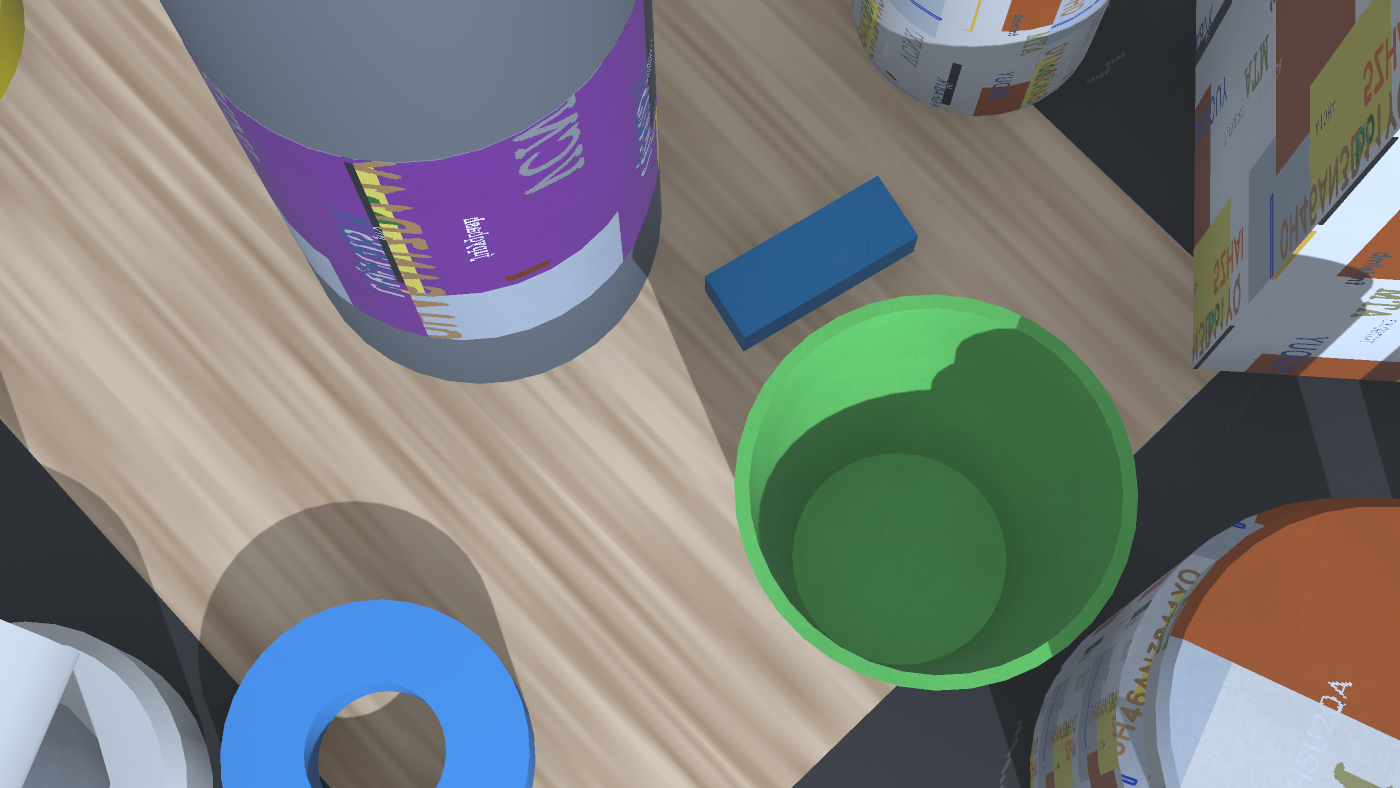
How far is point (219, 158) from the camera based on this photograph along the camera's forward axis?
54.6 cm

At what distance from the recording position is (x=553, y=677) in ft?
1.687

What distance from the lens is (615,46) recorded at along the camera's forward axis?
387mm

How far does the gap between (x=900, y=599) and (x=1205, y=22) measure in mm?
164

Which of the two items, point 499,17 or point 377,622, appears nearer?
point 499,17

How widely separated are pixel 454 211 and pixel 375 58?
7.3 cm

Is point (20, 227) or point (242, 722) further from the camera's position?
point (20, 227)

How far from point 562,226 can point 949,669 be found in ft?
0.403

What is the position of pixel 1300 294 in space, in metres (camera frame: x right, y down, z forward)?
(0.129, -0.021, 0.469)

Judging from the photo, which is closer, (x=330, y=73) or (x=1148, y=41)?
(x=330, y=73)

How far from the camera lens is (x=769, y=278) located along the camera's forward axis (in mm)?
525

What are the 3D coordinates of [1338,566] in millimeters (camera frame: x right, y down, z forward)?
(113, 31, 387)

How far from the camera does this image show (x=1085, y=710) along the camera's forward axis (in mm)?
436

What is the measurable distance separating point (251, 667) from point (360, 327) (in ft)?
0.275

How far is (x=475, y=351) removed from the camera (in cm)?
50.3

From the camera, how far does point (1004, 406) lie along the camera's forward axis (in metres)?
0.479

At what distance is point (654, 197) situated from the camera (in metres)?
0.504
